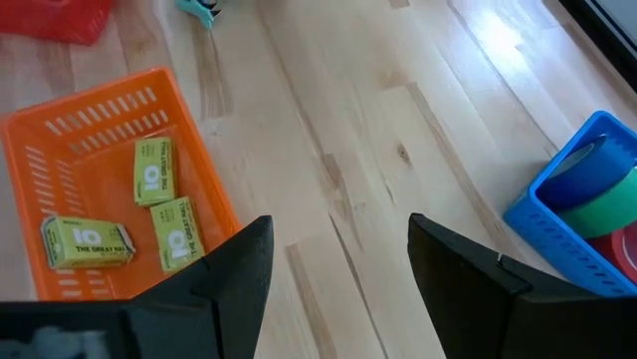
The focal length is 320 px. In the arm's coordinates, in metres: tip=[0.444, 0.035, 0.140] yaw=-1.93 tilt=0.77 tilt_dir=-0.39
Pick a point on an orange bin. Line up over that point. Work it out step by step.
Orange bin: at (70, 138)
Going straight down, the gripper lands at: (325, 281)
Offset right in the picture ≈ -0.196 m
Offset up in the picture ≈ 0.099 m
Picture right, in the arm's axes = (cos(yaw), sin(yaw)) = (cos(-1.93), sin(-1.93)) = (-0.352, -0.936)
Picture up, in the arm's axes = (-sin(yaw), cos(yaw)) = (0.936, -0.352)
Move = offset right × picture right + offset up × picture up = -0.196 × (-0.352, -0.936) + 0.099 × (0.936, -0.352) = (0.162, 0.149) m
Goal = tip + move = (0.444, 0.035) + (0.162, 0.149) = (0.606, 0.184) m
Length of the move = √(0.162² + 0.149²) = 0.220 m
Already lined up (within 0.02 m)? 0.220 ≥ 0.02, so no
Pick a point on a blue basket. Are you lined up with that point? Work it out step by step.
Blue basket: at (575, 259)
Going straight down, the gripper lands at: (325, 281)
Offset right in the picture ≈ 0.183 m
Offset up in the picture ≈ 0.012 m
Picture right, in the arm's axes = (cos(yaw), sin(yaw)) = (cos(-1.93), sin(-1.93)) = (-0.352, -0.936)
Picture up, in the arm's axes = (-sin(yaw), cos(yaw)) = (0.936, -0.352)
Move = offset right × picture right + offset up × picture up = 0.183 × (-0.352, -0.936) + 0.012 × (0.936, -0.352) = (-0.053, -0.176) m
Goal = tip + move = (0.444, 0.035) + (-0.053, -0.176) = (0.391, -0.141) m
Length of the move = √((-0.053)² + (-0.176)²) = 0.184 m
Lined up (within 0.02 m)? 0.184 ≥ 0.02, so no
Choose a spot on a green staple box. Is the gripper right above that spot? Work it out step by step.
Green staple box: at (153, 149)
Going straight down, the gripper lands at: (325, 281)
Offset right in the picture ≈ -0.137 m
Offset up in the picture ≈ 0.097 m
Picture right, in the arm's axes = (cos(yaw), sin(yaw)) = (cos(-1.93), sin(-1.93)) = (-0.352, -0.936)
Picture up, in the arm's axes = (-sin(yaw), cos(yaw)) = (0.936, -0.352)
Move = offset right × picture right + offset up × picture up = -0.137 × (-0.352, -0.936) + 0.097 × (0.936, -0.352) = (0.139, 0.094) m
Goal = tip + move = (0.444, 0.035) + (0.139, 0.094) = (0.583, 0.129) m
Length of the move = √(0.139² + 0.094²) = 0.168 m
Lined up (within 0.02 m)? 0.168 ≥ 0.02, so no
